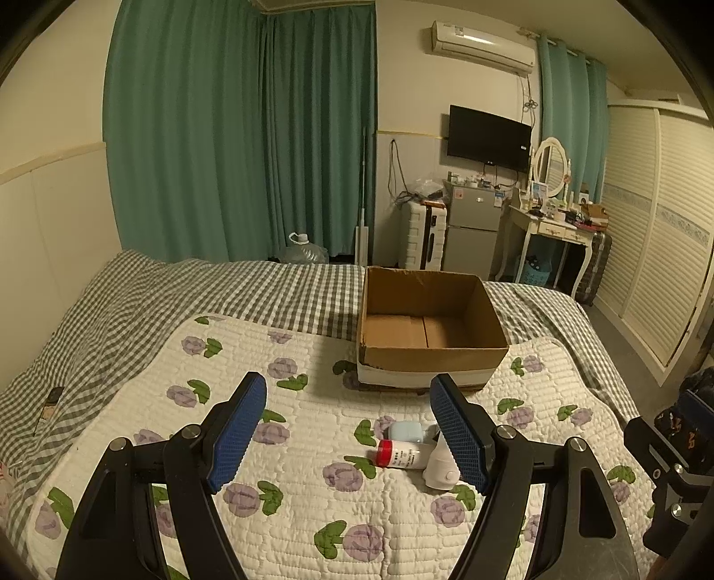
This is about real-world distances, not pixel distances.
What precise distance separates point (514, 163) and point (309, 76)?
177.9 cm

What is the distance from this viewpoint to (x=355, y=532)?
0.690ft

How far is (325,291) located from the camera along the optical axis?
0.59 m

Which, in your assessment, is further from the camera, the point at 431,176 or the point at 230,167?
the point at 431,176

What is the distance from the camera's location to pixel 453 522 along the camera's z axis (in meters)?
0.22

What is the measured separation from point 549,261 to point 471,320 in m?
2.08

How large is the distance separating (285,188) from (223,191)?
764 millimetres

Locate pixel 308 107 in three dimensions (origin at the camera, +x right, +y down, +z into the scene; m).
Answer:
(-0.300, -1.580, 1.763)

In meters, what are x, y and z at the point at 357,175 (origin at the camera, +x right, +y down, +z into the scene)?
(0.092, -1.054, 2.049)

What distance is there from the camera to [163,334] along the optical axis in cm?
42.8

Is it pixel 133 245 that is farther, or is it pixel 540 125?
pixel 540 125

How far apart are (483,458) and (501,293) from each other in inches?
26.29

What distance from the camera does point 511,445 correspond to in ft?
0.21

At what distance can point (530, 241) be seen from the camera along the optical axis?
6.137 feet

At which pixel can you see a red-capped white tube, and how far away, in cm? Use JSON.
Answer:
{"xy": [400, 454], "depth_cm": 29.4}

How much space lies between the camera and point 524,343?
1.520ft

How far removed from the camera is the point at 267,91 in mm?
1631

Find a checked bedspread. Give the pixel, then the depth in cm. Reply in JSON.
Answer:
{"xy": [134, 304], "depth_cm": 52.9}

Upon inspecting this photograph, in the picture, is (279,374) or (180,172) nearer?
(279,374)
